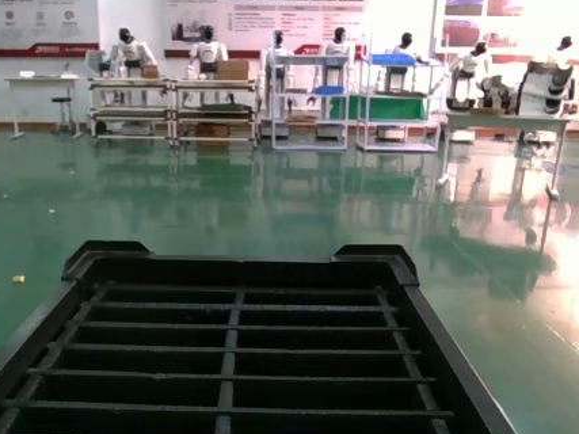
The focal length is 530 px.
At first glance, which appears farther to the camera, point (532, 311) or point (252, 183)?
point (252, 183)

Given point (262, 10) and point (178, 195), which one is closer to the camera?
point (178, 195)

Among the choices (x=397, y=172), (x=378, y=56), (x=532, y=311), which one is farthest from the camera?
(x=378, y=56)

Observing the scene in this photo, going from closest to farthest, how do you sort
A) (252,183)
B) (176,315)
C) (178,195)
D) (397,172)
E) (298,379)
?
(298,379) < (176,315) < (178,195) < (252,183) < (397,172)

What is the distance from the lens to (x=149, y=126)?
635.6cm

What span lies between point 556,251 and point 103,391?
3564 millimetres

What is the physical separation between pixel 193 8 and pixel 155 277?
6889 millimetres

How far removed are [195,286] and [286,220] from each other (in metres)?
3.110

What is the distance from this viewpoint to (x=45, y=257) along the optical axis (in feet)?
9.396

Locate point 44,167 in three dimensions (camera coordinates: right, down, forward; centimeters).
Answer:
(-235.2, -47.7, 493.2)

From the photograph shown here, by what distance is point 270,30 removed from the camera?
6.866m

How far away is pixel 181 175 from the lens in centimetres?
476.1

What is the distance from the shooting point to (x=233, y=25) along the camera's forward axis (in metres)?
6.838

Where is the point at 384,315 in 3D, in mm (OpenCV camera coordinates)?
(85, 89, 486)

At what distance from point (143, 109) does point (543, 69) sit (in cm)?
420.3

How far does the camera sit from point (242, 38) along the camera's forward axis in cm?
687.6

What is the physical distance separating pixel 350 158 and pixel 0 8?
15.628 feet

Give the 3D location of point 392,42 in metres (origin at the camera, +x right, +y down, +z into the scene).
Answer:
(1.291, -2.201, 6.923)

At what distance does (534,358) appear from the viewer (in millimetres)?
2232

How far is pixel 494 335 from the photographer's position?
2395 mm

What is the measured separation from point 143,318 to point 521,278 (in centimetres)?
291.0

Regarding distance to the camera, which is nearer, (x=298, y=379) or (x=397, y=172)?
(x=298, y=379)

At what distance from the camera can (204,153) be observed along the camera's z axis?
5.781m
